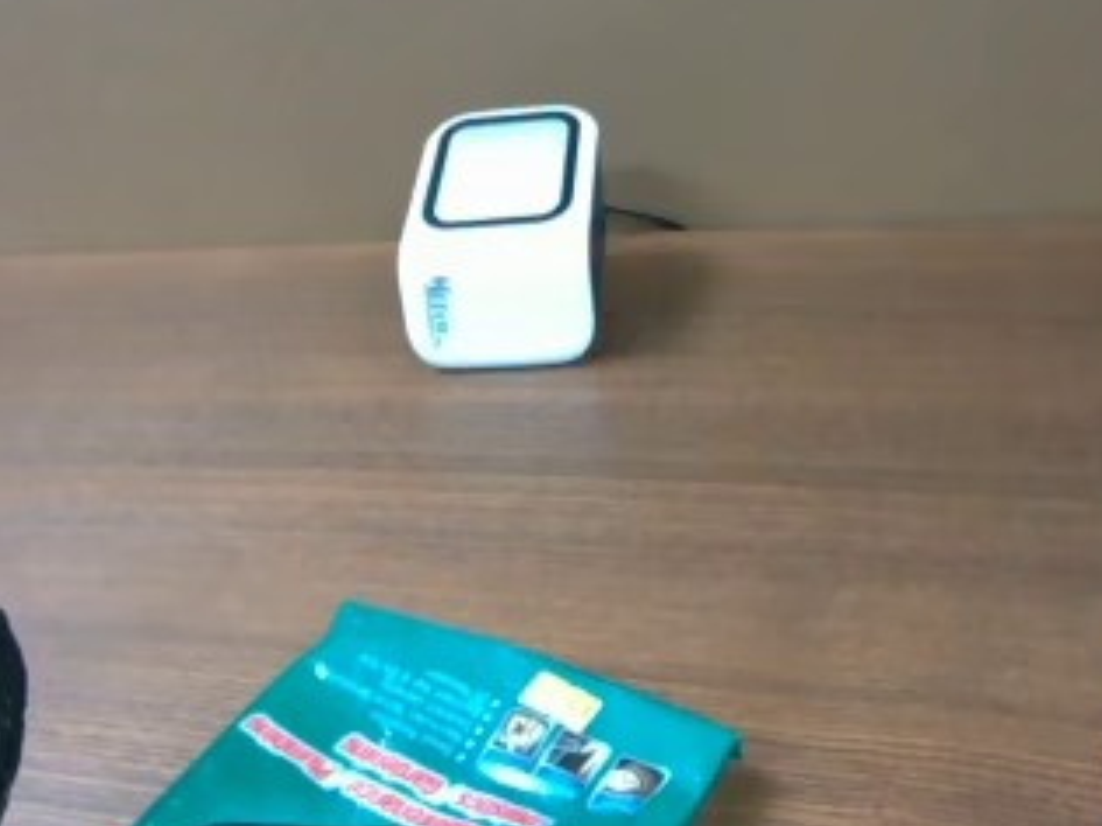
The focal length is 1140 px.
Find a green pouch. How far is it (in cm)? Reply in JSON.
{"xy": [435, 771], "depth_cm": 30.2}
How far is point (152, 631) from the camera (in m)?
0.39
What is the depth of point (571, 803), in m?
0.28
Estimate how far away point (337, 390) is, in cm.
53.3
